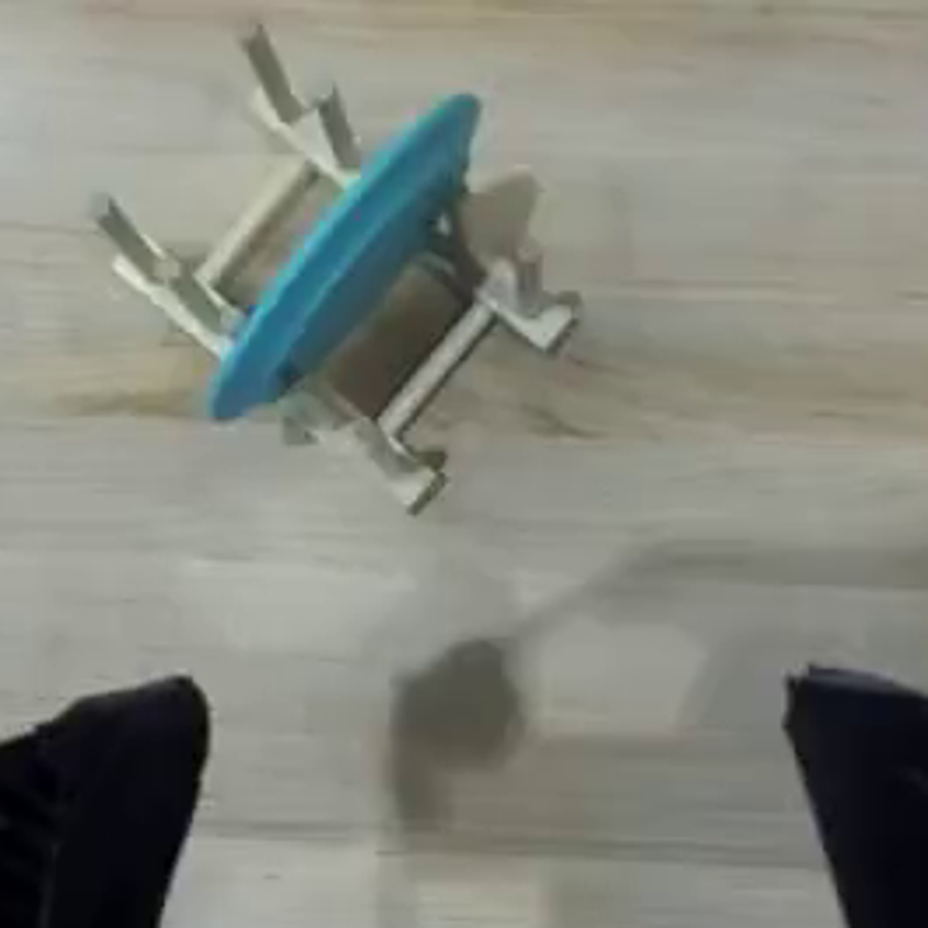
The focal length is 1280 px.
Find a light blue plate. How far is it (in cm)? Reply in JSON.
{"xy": [369, 239], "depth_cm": 31.1}
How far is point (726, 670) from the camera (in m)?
0.41
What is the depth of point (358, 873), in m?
0.41
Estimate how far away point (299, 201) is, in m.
0.43
